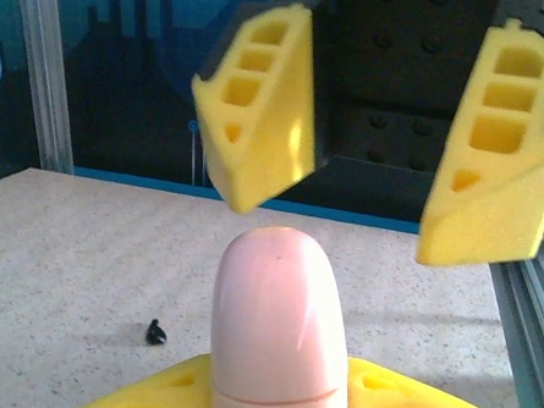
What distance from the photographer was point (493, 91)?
0.113 metres

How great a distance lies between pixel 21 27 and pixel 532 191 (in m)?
0.812

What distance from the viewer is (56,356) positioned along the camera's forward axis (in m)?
0.370

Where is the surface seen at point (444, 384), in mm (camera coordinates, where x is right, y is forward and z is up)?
(133, 363, -139)

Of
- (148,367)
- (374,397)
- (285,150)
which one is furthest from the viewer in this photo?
(148,367)

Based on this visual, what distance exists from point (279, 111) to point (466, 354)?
0.345m

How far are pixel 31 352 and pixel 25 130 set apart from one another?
50.4cm

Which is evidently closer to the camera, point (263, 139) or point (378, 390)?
point (378, 390)

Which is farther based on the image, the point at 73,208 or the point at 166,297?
the point at 73,208

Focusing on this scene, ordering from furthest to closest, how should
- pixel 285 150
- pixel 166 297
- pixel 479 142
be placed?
pixel 166 297, pixel 285 150, pixel 479 142

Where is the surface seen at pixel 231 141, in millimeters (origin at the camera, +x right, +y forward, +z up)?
(-11, 127, 17)

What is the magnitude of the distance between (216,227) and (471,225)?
0.519 m

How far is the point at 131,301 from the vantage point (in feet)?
1.461

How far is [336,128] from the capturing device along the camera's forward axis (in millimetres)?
185

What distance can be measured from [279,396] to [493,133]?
0.266 ft

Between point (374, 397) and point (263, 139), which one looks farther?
point (263, 139)

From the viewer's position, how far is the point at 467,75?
6.05 inches

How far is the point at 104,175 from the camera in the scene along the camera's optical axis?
31.59 inches

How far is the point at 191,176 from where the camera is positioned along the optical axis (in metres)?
0.769

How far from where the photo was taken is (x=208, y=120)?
0.418 feet

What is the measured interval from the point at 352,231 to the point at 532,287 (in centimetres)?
21.6

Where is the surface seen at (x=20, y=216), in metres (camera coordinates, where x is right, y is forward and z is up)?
(-0.322, 0.606, -0.016)

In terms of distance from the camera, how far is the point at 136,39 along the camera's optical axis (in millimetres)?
719
